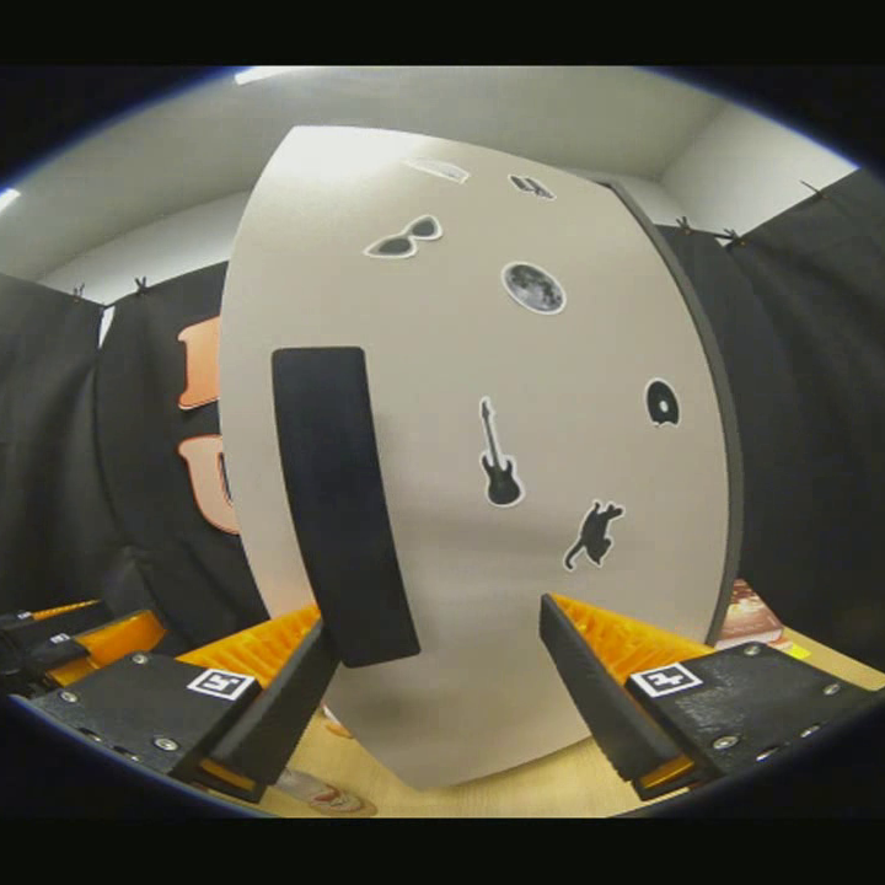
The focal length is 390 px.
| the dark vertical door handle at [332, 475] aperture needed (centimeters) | 3.1 |
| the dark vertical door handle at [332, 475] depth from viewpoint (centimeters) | 11.9 |
